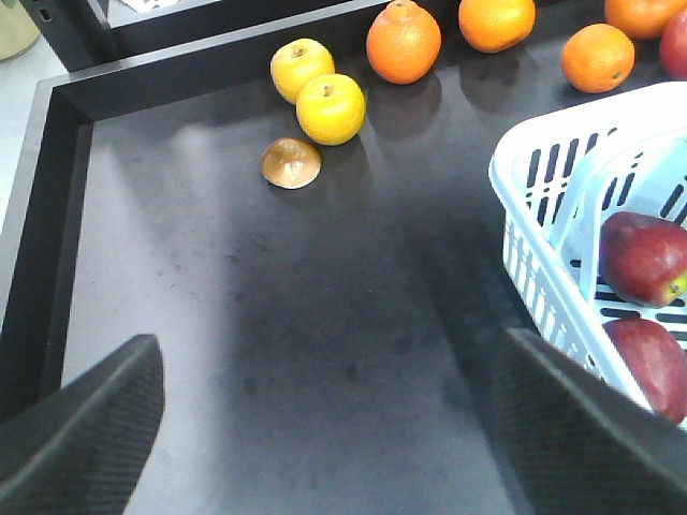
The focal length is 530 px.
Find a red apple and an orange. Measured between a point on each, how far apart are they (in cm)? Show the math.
Red apple: at (669, 54), depth ≈ 58.3 cm
Orange: at (404, 34), depth ≈ 63.5 cm
Gap across the image ≈ 28.4 cm
Depth gap = 63.5 - 58.3 = 5.2 cm
Distance = sqrt(gap across the image^2 + depth gap^2) = sqrt(28.4^2 + 5.2^2) = 28.9 cm
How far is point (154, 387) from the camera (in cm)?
11.4
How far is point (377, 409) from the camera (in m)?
0.45
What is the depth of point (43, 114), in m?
0.66
